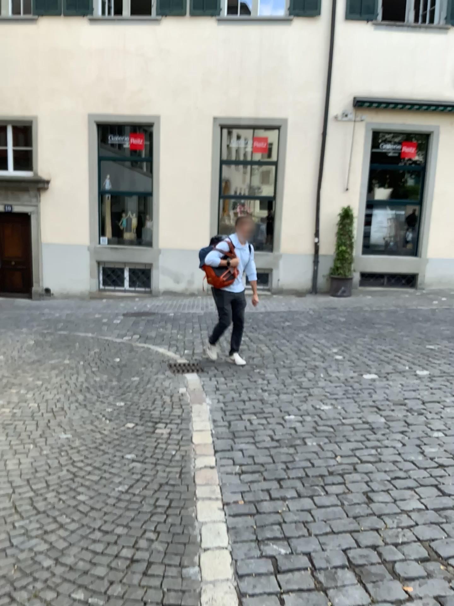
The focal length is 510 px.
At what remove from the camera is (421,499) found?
9.03ft

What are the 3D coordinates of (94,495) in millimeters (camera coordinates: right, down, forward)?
(-747, 1083, 2844)

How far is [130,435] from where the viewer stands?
3727 millimetres

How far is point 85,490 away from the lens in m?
2.89

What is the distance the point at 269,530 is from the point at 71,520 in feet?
3.28

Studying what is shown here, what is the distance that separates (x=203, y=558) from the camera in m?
2.27

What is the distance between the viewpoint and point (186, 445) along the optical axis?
11.7 ft

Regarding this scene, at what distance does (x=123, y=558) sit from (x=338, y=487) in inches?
50.0

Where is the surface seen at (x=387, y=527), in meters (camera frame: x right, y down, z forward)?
(0.78, 1.11, 2.49)

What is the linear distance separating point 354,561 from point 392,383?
2.89 meters

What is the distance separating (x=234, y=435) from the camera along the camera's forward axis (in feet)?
12.3

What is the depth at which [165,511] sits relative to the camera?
2.68m

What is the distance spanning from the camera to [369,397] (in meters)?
4.52

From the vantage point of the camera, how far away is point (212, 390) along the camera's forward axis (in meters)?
4.85

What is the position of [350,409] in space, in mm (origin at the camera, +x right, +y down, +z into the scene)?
(1017, 902, 4234)

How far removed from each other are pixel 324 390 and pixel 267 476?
72.4 inches
